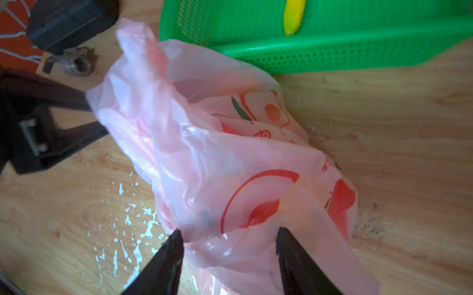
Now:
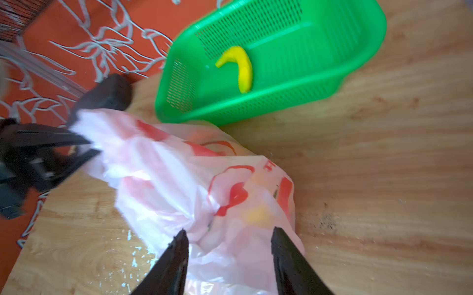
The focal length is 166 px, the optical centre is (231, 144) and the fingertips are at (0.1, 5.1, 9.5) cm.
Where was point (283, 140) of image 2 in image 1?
[332, 113]
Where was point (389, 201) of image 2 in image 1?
[460, 219]
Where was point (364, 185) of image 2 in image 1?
[432, 193]
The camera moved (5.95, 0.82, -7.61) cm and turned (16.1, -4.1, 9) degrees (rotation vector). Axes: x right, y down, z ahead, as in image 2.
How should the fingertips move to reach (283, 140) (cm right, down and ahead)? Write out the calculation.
Same point in image 1: (332, 113)
Lens distortion: small
Without the rotation = (332, 113) rotated by (-16.1, 4.1, -9) degrees = (343, 143)
Disparity in x = 343 - 283 = 60 px
Pixels from centre = 343 - 231 = 112 px
Depth = (focal length · move right - pixels from centre · move ahead) / disparity = (166 · 5.95 - 112 · (-7.61)) / 60 = (987.7 - (-852.32)) / 60 = 1840.02 / 60 = 30.7 cm
Right of the camera = (x - centre x) · depth / focal length = (283 - 231) · 30.7 / 166 = 9.6 cm
Down from the camera = (y - centre y) · depth / focal length = (140 - 144) · 30.7 / 166 = -0.7 cm
From the fingertips = (right, down, depth) - fingertips = (9.6, -0.7, 30.7) - (0.1, 5.1, 9.5) = (9.5, -5.8, 21.2) cm
Between the fingers? no
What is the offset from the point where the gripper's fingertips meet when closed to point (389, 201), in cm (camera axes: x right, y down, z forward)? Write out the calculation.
Same point in image 1: (460, 219)
Lens distortion: small
Without the rotation = (460, 219) rotated by (-16.1, 4.1, -9) degrees = (560, 247)
Disparity in x = 560 - 389 = 171 px
Pixels from centre = 560 - 231 = 329 px
Depth = (focal length · move right - pixels from centre · move ahead) / disparity = (166 · 5.95 - 329 · (-7.61)) / 171 = (987.7 - (-2503.69)) / 171 = 3491.39 / 171 = 20.4 cm
Right of the camera ≈ 19.5 cm
Down from the camera ≈ 6.6 cm
From the fingertips = (right, down, depth) - fingertips = (19.5, 6.6, 20.4) - (0.1, 5.1, 9.5) = (19.4, 1.5, 10.9) cm
Between the fingers? no
